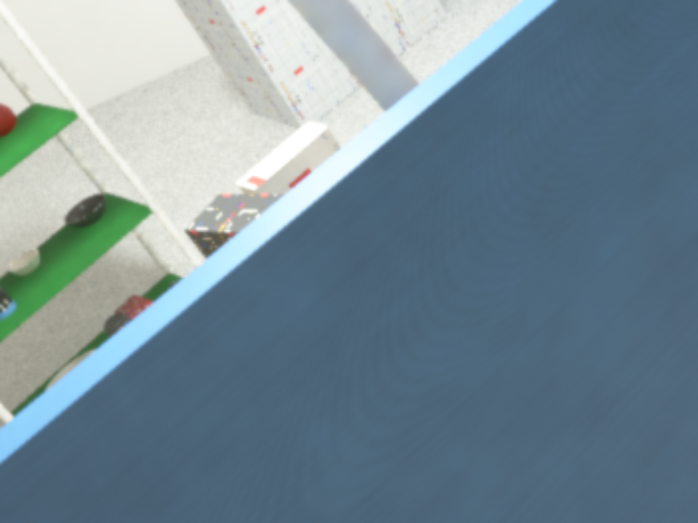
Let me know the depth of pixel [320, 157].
119cm

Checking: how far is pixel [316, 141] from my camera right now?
119cm

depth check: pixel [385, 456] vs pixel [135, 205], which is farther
pixel [135, 205]

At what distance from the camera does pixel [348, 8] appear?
93cm

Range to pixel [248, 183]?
118cm

